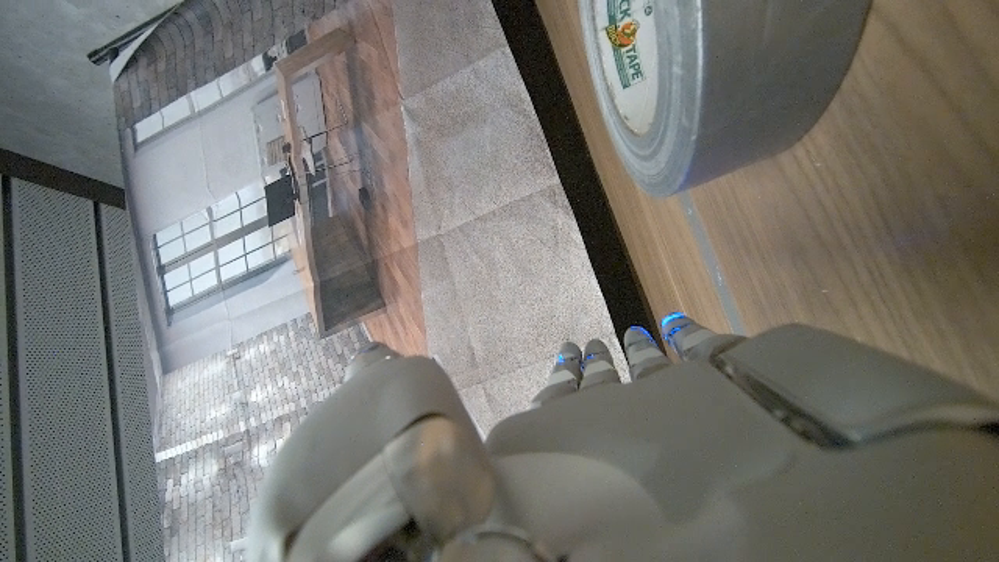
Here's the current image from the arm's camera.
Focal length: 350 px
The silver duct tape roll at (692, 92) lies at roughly one hundred seventeen millimetres from the camera.
